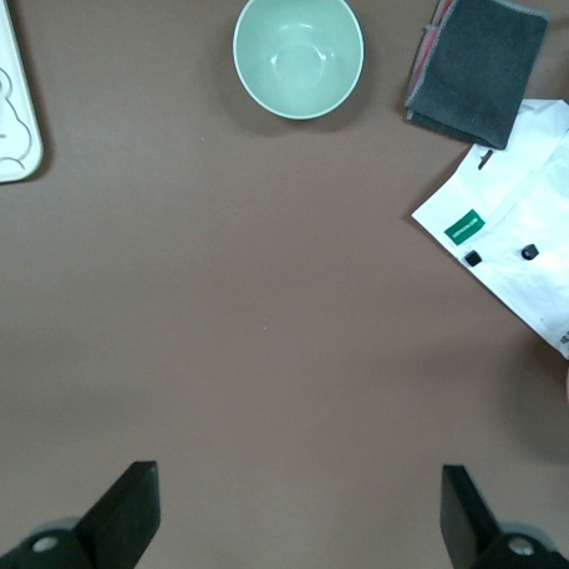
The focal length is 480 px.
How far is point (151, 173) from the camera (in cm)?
50.4
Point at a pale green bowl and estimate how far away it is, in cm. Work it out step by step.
Pixel: (299, 49)
Opposite edges: (234, 59), (362, 59)
Span in the image = 362 − 234 = 128 px
Real span ≈ 12.2 cm
Depth = focal length × real span / span in the image = 480 × 12.2 / 128 = 45.8 cm
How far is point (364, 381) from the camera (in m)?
0.57
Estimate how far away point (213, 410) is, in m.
0.57
